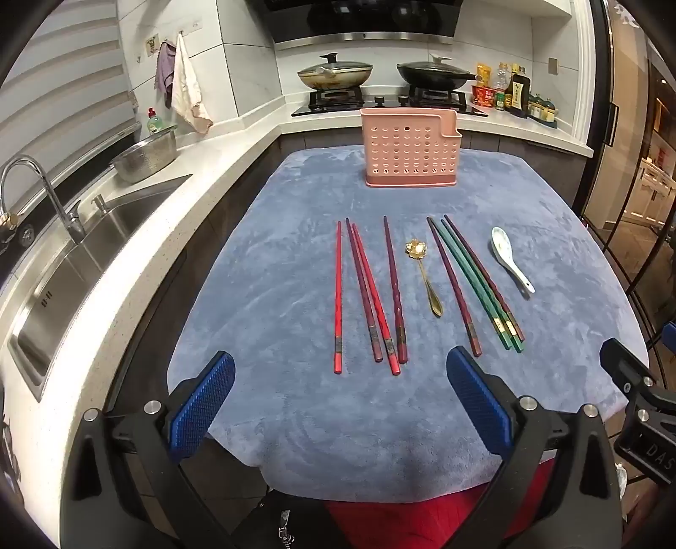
With the blue cloth at pixel (296, 422) as zero, what's the depth of the white ceramic spoon at pixel (509, 258)? Tell me briefly.
=> By about 0.093 metres.
The surface at (280, 145) and the gold flower-headed spoon at pixel (425, 277): which is further from the camera? Tell me briefly.
=> My answer is the surface at (280, 145).
farther from camera: the pink perforated utensil holder at pixel (409, 148) or the colander at pixel (146, 156)? Tell me briefly.
=> the colander
What's the depth to the surface at (168, 164)? Tell me briefly.
=> 0.664 metres or so.
What's the camera depth reading for the surface at (357, 116)? Tell me briefly.
=> The surface at (357, 116) sits about 0.735 metres away.
Check whether the distance from the camera to the surface at (526, 337) is below 0.1 metres.
=> No.
Which lies at the greater depth: the surface at (421, 256) or the surface at (339, 96)? Tell me briefly.
=> The surface at (339, 96) is the more distant one.
